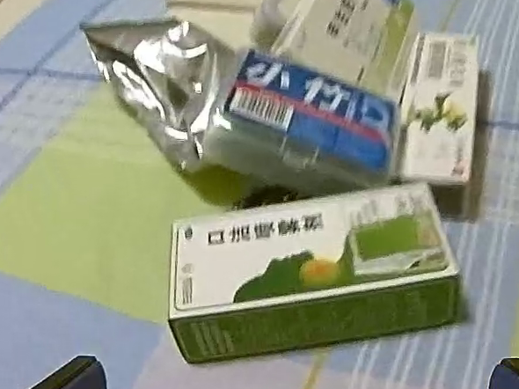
Input: Which side edge, right or left, would the green-white box near 361,265 leave the frame through if it took the shortest horizontal path out?
Output: right
Input: Which half of a mirrored copy of this photo contains the part of the green-white box near 361,265, left or right?
Output: left
